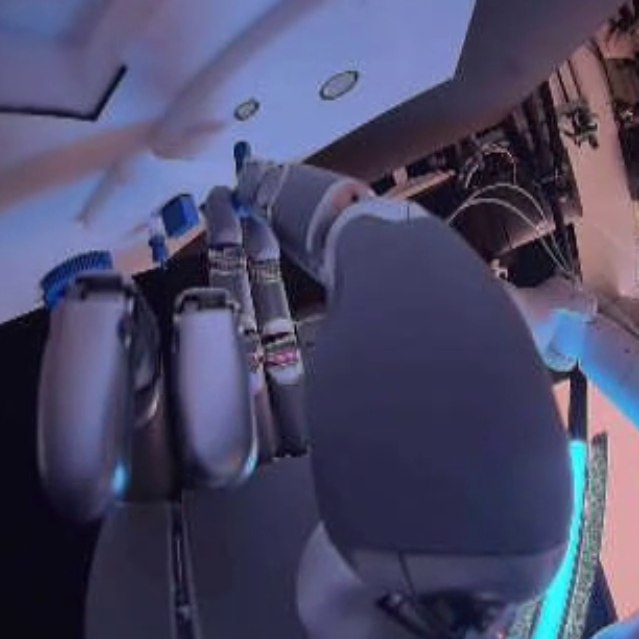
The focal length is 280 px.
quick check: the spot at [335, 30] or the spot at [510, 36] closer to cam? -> spot at [335, 30]
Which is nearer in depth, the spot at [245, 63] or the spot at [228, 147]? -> spot at [245, 63]
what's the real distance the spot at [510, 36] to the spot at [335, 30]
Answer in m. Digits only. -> 0.170
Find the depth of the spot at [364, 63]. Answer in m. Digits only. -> 0.123
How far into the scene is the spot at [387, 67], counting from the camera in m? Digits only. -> 0.137
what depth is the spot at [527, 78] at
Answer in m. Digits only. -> 0.243
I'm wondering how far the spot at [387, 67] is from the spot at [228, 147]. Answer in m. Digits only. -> 0.102
